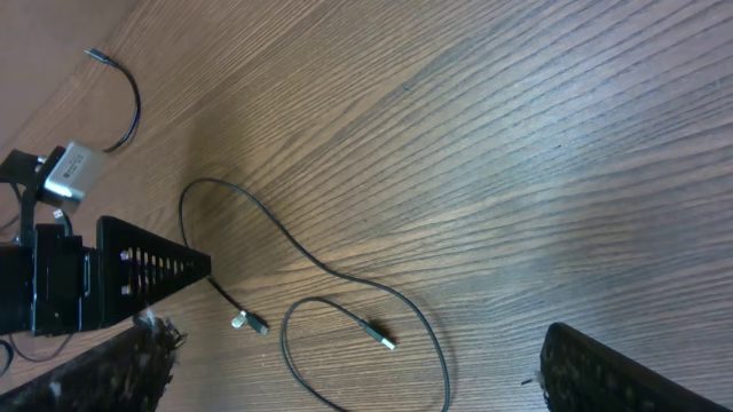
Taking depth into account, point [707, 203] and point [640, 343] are 4 in apart.
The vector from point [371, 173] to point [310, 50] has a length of 5 in.
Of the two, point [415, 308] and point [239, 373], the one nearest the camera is point [415, 308].
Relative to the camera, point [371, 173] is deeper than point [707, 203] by 4 in.
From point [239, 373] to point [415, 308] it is 10 in.
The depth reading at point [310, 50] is 14 in.
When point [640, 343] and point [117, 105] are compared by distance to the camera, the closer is point [640, 343].
